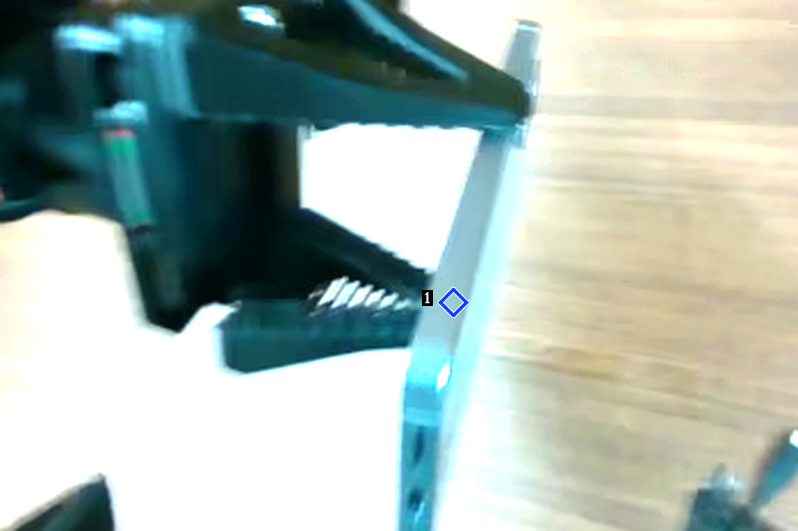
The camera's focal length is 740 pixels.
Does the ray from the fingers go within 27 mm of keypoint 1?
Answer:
Yes
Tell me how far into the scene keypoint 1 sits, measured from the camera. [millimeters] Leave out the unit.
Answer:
130
